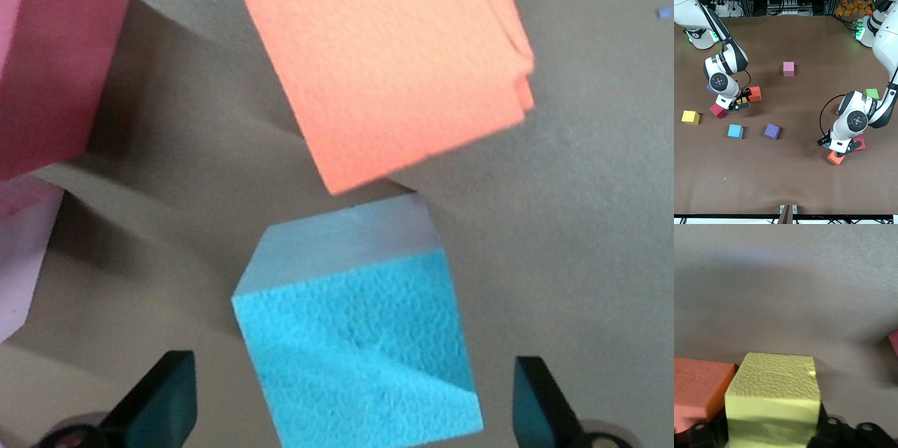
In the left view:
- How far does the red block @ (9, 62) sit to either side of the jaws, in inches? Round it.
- About 3 inches left, I think.
